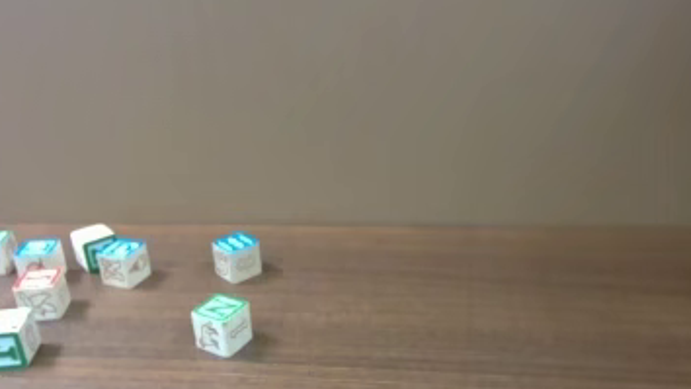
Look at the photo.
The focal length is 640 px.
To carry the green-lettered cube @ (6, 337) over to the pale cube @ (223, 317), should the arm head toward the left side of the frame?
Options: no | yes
no
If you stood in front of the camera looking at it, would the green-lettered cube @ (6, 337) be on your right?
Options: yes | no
yes
